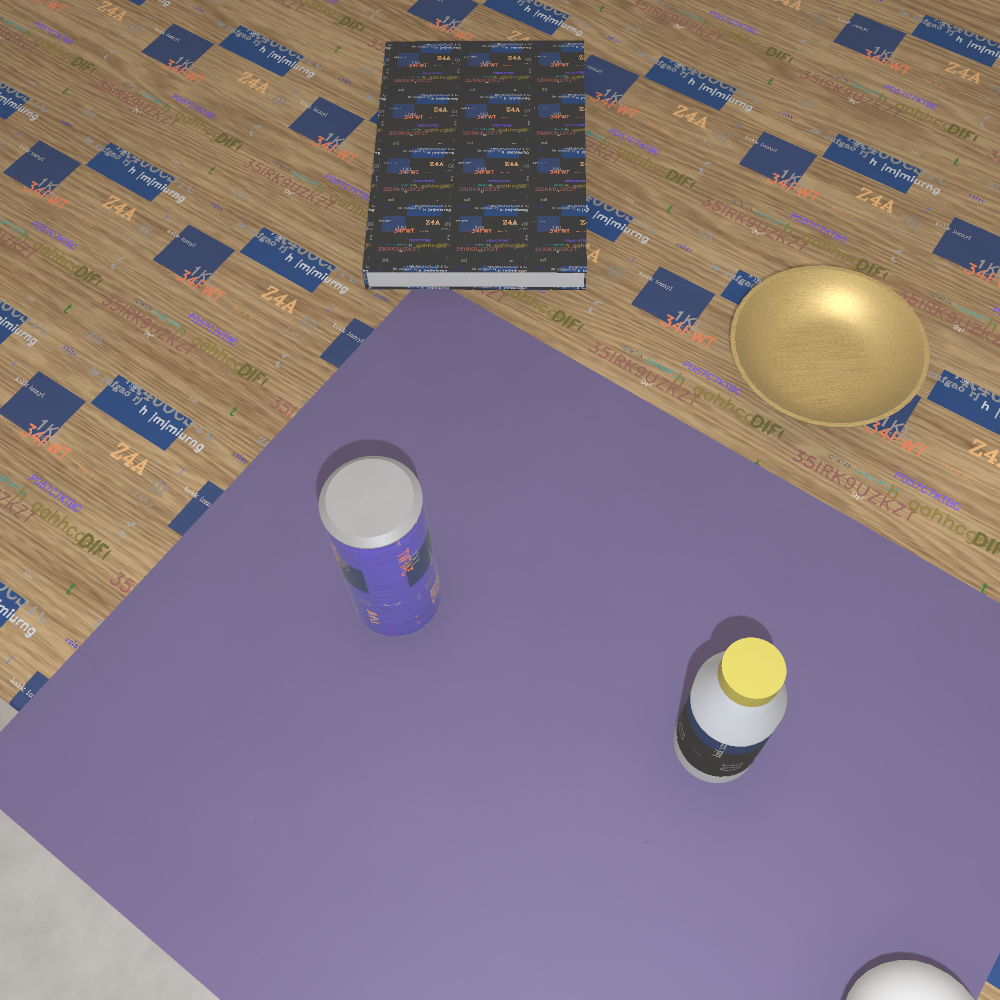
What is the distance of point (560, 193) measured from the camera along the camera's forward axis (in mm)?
806

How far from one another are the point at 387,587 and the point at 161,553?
0.184m

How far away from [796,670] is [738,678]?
15.1 centimetres

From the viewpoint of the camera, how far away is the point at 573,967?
1.927 feet

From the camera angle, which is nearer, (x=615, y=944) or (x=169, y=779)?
(x=615, y=944)

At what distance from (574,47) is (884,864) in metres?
0.630

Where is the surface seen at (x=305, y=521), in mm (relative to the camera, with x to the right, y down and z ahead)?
(-123, 14, 712)

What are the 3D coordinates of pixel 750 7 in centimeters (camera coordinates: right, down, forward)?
(20.5, -40.3, 91.9)

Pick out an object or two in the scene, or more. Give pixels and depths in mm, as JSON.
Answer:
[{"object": "book", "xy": [479, 168], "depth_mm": 819}, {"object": "bowl", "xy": [829, 346], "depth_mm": 758}]

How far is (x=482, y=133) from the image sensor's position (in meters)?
0.835

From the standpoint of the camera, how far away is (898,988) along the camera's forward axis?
1.723 feet

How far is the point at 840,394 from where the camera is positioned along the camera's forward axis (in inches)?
29.16

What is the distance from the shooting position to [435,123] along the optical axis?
2.760 feet

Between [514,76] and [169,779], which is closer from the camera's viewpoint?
[169,779]

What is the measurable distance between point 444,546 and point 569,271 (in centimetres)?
21.6

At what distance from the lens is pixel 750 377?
73.1cm

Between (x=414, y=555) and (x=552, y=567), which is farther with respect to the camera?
(x=552, y=567)

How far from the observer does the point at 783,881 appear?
0.604m
